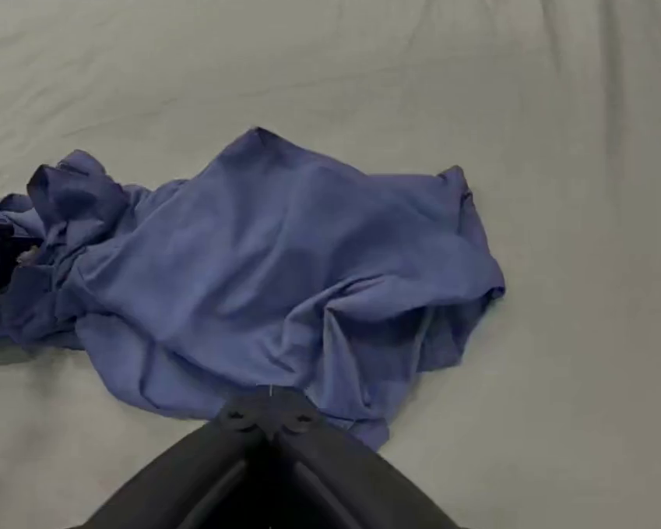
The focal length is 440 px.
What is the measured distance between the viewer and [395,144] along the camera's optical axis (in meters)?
0.288

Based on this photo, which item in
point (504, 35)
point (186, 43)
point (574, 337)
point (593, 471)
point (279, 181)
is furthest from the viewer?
point (186, 43)

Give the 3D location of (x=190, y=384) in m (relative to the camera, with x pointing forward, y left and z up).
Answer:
(0.241, 0.078, -0.070)

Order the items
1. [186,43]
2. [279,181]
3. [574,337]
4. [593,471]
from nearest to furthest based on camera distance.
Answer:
[593,471], [574,337], [279,181], [186,43]

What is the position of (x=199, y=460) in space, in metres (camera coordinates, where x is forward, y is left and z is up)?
(0.084, 0.026, -0.041)

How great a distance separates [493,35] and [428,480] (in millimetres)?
316

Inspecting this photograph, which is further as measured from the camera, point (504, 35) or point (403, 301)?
point (504, 35)

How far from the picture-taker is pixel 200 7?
0.435 metres

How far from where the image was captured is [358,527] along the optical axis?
3.01 inches

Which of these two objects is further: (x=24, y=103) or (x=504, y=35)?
(x=24, y=103)

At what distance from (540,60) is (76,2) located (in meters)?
0.700

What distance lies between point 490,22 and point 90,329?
38.4 centimetres

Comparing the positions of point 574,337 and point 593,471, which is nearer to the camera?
point 593,471

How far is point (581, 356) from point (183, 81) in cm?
38.7

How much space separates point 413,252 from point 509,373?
3.17 inches

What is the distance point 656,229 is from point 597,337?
0.078 m

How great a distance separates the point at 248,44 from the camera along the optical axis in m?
0.377

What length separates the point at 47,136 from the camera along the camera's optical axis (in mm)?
402

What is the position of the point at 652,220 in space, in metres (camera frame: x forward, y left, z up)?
(0.223, -0.194, 0.020)

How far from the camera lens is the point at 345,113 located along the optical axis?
1.021ft

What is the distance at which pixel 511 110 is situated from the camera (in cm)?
27.8

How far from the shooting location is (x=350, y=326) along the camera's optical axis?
22.1 centimetres

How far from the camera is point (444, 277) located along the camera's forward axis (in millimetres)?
221
